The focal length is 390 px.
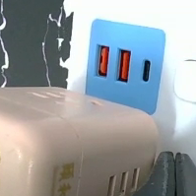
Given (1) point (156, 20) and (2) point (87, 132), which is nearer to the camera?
(2) point (87, 132)

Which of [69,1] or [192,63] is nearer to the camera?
[192,63]

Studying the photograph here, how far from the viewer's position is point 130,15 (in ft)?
0.502

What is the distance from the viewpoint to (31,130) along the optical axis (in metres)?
0.100

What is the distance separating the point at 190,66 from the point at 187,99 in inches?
0.50

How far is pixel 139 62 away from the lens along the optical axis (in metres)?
0.153

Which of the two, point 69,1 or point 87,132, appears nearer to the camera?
point 87,132

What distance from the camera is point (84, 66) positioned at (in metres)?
0.170

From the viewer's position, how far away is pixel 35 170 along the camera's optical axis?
9.8 cm

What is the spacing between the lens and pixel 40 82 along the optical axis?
24.0cm

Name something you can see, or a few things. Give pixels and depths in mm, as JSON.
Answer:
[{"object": "plug", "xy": [30, 158], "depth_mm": 98}]

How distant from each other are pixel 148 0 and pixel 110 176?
0.224 feet

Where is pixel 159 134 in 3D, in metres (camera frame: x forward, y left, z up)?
(0.152, -0.025, -0.014)

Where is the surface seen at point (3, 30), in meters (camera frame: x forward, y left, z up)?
(0.256, 0.057, 0.042)

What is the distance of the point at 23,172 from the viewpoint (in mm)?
98

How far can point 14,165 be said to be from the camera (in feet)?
0.325

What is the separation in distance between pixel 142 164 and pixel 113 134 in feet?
0.070
